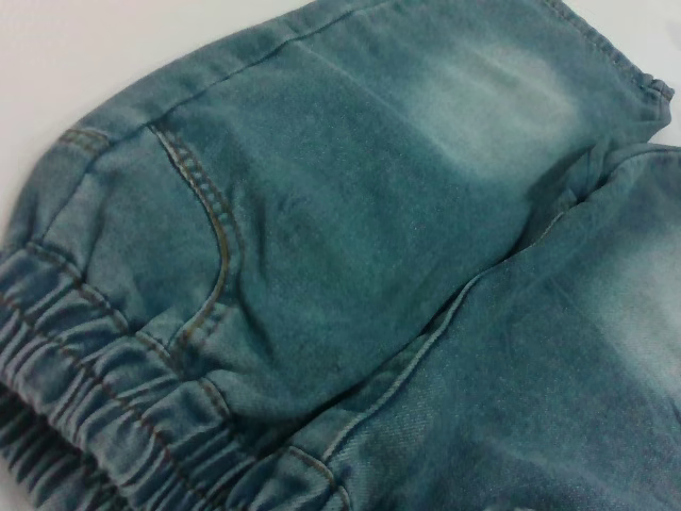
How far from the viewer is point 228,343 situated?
0.798 ft

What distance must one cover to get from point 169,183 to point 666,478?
270 mm

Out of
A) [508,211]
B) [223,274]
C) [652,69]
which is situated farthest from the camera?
[652,69]

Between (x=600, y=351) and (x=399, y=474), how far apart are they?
0.498ft

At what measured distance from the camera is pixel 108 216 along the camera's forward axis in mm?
256

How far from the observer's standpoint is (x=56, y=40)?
303 mm

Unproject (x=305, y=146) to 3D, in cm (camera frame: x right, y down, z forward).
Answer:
(-1.4, -5.7, 33.2)

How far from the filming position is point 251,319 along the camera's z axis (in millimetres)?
259

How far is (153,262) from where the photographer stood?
0.258 meters

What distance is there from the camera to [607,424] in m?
0.315

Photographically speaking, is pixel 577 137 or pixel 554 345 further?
pixel 577 137

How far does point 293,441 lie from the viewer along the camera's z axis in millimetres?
235

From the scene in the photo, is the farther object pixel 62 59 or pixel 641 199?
pixel 641 199

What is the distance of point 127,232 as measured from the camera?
10.13 inches

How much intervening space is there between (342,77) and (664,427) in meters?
0.252

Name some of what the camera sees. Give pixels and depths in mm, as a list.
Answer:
- waist (97, 427): 205 mm

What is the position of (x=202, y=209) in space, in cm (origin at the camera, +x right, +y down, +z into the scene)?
(-5.8, -2.1, 28.5)

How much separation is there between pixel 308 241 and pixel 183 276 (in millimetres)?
63
